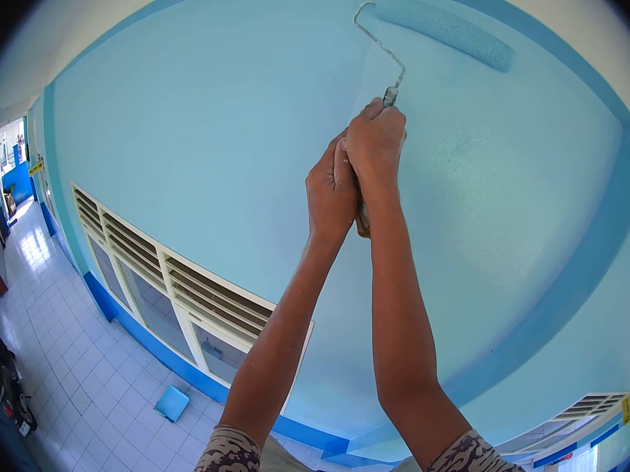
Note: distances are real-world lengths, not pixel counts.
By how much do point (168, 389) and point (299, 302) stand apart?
2698mm

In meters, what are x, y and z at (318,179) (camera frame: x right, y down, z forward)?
(0.004, -0.066, 0.276)

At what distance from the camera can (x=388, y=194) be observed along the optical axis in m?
0.23

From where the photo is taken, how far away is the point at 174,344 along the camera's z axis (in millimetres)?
1586

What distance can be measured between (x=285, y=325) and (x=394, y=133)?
0.25m

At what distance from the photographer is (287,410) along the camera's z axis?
4.096ft

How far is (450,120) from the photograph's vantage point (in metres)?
0.34

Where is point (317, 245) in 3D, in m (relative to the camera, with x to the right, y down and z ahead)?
(0.003, 0.011, 0.279)

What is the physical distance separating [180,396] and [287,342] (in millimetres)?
2529

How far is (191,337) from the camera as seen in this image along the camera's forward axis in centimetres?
118.7

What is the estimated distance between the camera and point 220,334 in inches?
38.04

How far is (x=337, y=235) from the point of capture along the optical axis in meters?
0.28

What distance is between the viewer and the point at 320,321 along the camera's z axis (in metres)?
0.69

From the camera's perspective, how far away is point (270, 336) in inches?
10.50

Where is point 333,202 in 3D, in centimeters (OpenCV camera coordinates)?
(2.1, -3.8, 27.0)

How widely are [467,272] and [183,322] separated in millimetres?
1320

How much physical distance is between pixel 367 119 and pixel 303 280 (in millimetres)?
196
